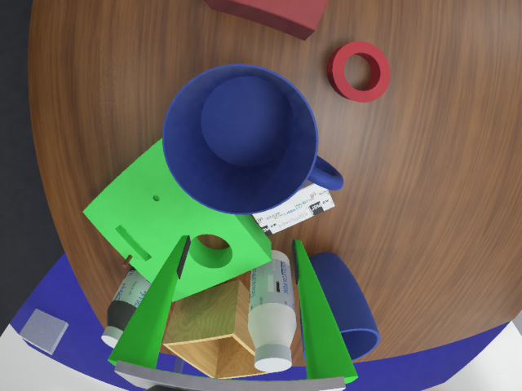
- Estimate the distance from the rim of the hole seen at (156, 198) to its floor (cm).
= 0.4
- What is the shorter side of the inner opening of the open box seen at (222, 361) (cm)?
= 9.0
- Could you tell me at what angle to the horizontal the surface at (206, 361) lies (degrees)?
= 90
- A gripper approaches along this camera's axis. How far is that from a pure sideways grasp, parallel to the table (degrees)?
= 63
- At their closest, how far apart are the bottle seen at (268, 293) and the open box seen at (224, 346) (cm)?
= 2.4
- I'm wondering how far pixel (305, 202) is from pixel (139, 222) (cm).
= 15.9
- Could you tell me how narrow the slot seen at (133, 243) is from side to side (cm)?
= 1.2
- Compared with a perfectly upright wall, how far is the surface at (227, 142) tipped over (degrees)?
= 90
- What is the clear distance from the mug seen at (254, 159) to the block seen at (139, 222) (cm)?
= 0.6
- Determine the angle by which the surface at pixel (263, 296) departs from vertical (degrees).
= 0
